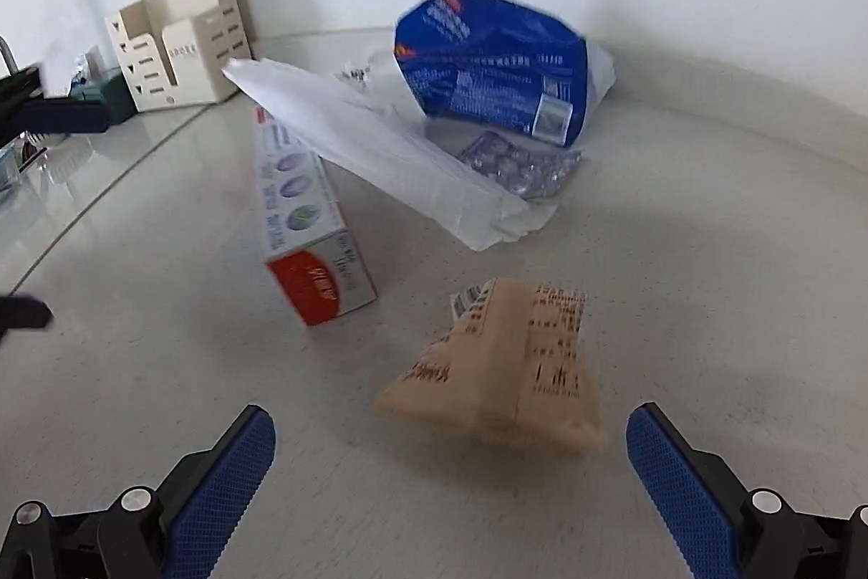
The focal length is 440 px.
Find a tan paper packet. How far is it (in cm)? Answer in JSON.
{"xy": [505, 378], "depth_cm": 13.4}
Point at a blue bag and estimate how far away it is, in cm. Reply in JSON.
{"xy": [480, 58], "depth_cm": 27.0}
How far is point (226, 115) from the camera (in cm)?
41.6
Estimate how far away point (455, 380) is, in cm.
13.8
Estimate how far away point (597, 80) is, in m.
0.258
